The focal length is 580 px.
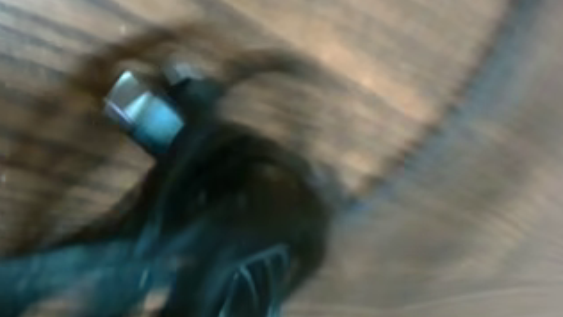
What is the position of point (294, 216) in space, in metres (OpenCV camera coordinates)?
(0.004, 0.018, 0.181)

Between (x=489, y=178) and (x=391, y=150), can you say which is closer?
(x=391, y=150)

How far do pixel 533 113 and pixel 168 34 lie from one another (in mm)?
201

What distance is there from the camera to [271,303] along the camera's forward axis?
188 mm

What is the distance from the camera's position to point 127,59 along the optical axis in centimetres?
11.6

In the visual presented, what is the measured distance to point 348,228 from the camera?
211 mm

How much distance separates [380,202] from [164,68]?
116 millimetres

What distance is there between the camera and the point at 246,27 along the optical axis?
13.6 cm

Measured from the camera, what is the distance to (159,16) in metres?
0.12

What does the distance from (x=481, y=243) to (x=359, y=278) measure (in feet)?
0.33

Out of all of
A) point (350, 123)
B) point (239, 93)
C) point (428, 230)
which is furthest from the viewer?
point (428, 230)

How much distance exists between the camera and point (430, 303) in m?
0.30

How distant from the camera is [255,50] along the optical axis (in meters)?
0.14

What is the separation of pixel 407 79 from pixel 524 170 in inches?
5.27

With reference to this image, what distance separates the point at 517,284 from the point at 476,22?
23.3 cm

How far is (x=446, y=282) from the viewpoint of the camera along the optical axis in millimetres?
301

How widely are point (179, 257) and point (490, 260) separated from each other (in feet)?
0.75

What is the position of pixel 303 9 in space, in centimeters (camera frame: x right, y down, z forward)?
(0.5, -3.6, 14.6)

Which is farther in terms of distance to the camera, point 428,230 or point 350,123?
point 428,230

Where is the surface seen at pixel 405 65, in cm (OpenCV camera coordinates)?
(3.7, -2.8, 18.8)

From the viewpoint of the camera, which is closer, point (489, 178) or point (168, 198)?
point (168, 198)

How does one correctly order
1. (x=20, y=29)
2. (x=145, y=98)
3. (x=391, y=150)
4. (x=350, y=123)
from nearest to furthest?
(x=20, y=29) → (x=145, y=98) → (x=350, y=123) → (x=391, y=150)

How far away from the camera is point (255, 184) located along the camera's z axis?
0.16 m
